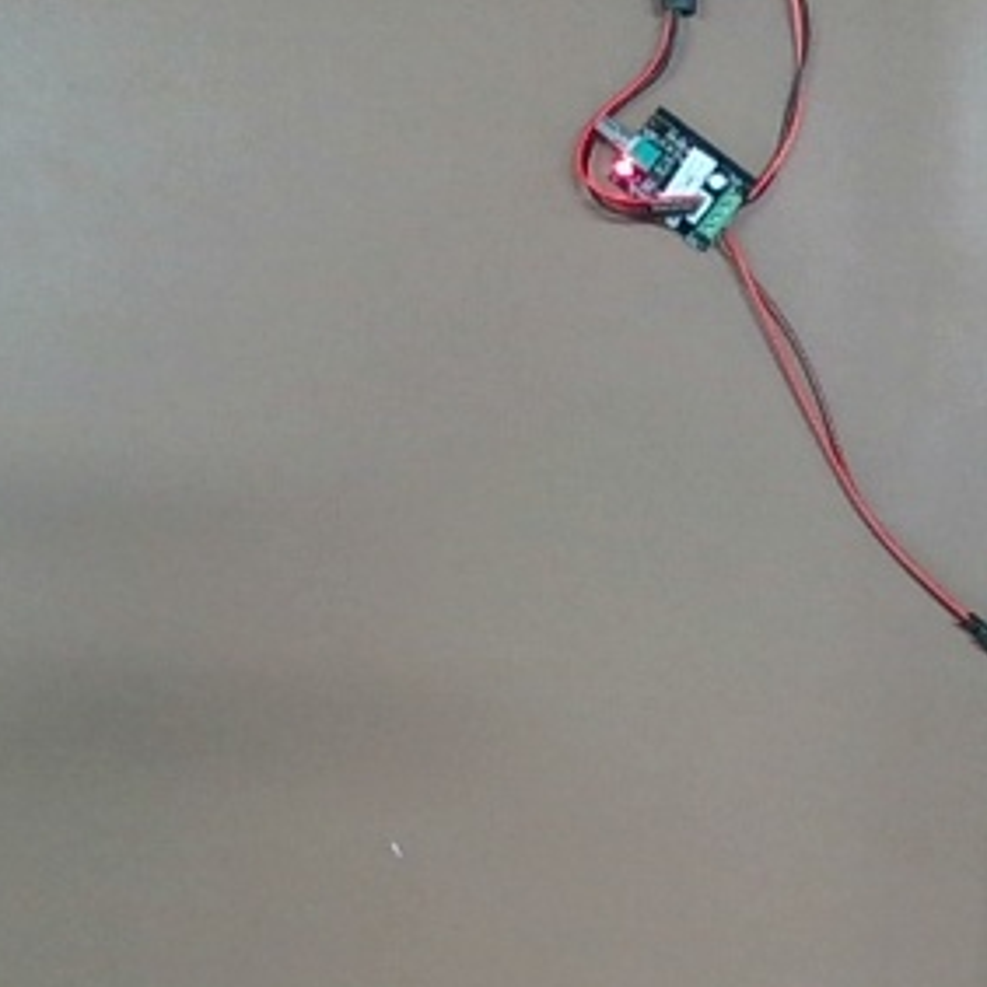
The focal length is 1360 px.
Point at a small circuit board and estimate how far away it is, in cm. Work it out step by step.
Position in the image: (680, 166)
Opposite edges: (629, 140), (732, 219)
Size in the image = √((732 − 629)² + (219 − 140)²) = 130 px
Real size ≈ 5.1 cm
Depth = focal length × real size ÷ size in the image = 1360 × 5.1 ÷ 130 = 53.4 cm
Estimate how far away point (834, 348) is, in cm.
55.6
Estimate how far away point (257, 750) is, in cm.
58.8
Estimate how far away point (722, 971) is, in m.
0.60
